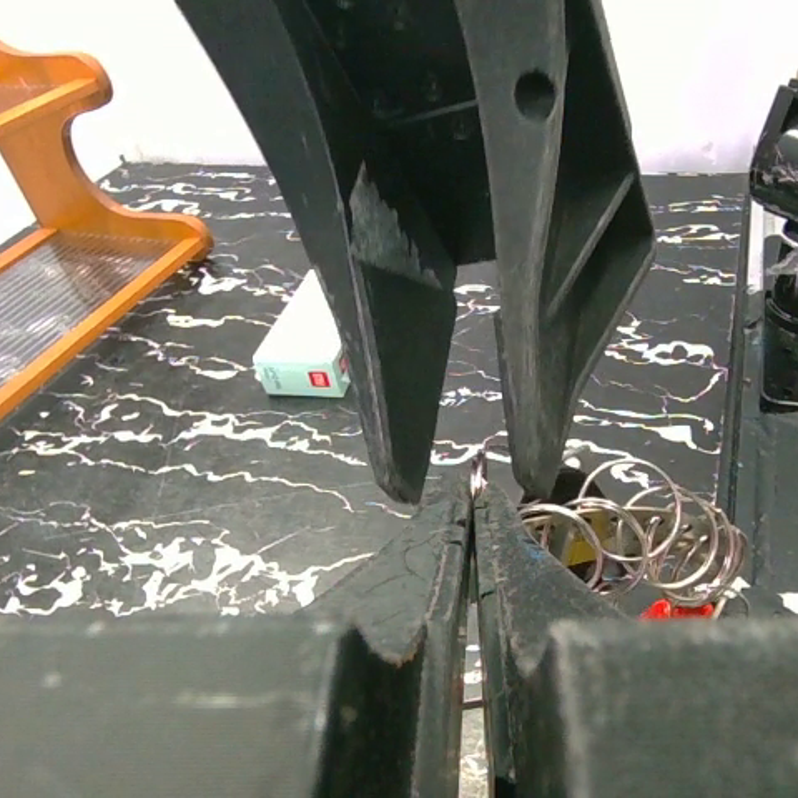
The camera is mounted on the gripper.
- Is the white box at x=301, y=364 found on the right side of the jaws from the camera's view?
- no
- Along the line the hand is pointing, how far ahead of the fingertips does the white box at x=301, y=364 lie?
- 23.3 cm
